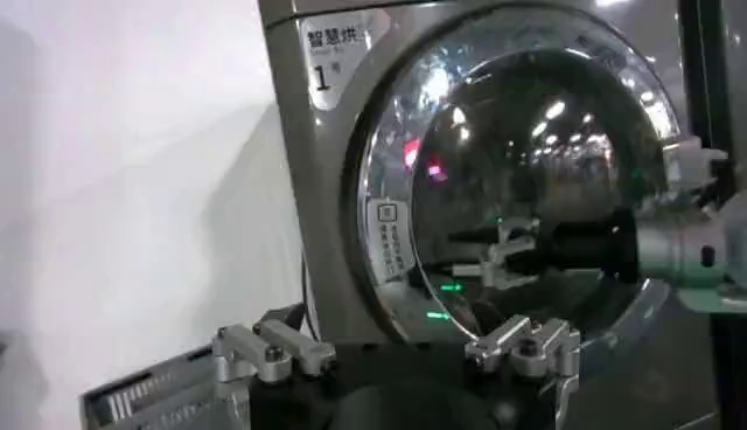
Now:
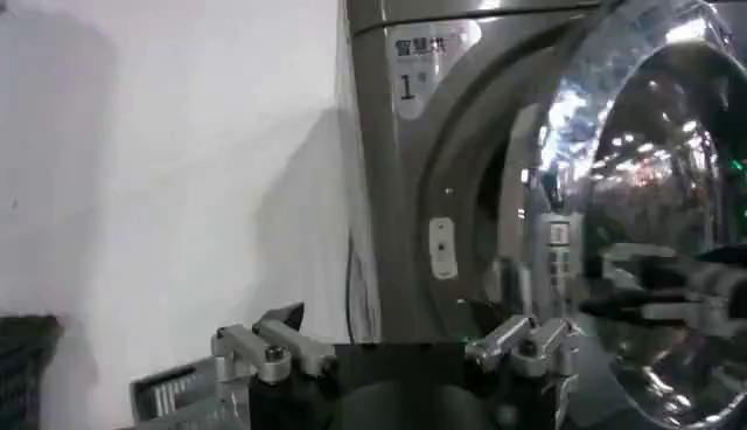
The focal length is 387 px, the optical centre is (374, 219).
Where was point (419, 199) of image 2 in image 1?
[342, 187]
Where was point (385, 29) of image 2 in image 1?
[297, 21]
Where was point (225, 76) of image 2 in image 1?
[162, 71]
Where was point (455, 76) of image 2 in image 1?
[368, 66]
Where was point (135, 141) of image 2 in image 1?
[69, 143]
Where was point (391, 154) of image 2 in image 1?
[311, 145]
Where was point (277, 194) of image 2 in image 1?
[226, 190]
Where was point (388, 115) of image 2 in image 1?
[307, 107]
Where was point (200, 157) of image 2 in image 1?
[141, 156]
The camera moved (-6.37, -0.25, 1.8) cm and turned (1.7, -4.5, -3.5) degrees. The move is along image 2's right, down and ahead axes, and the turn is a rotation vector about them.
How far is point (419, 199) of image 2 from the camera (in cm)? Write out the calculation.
Match in image 1: (342, 187)
Lens distortion: small
With the camera's turn undone = (342, 187) rotated by (-1.7, 4.5, 3.5) degrees = (374, 198)
Shift in x = 374 − 419 = -45 px
Pixels from centre = 374 − 374 = 0 px
Depth = (focal length × move right − pixels from centre × move ahead) / shift = (387 × (-6.37) − 0 × 1.8) / (-45) = (-2465.19 − 0) / (-45) = -2465.19 / (-45) = 54.8 cm
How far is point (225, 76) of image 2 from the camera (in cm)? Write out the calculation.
Match in image 1: (162, 71)
Lens distortion: small
With the camera's turn undone = (162, 71) rotated by (-1.7, 4.5, 3.5) degrees = (210, 78)
Shift in x = 210 − 225 = -15 px
Pixels from centre = 210 − 374 = -164 px
Depth = (focal length × move right − pixels from centre × move ahead) / shift = (387 × (-6.37) − (-164) × 1.8) / (-15) = (-2465.19 − (-295.2)) / (-15) = -2169.99 / (-15) = 144.7 cm
